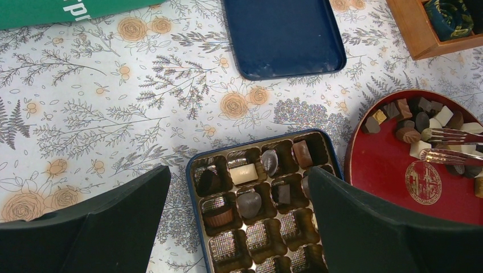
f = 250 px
If a hand at the photo's centre retreats from the red plate @ (414, 183), does it go right or left?
=> left
Of right or left, which half of the picture contains the part of the red plate @ (414, 183)?
=> right
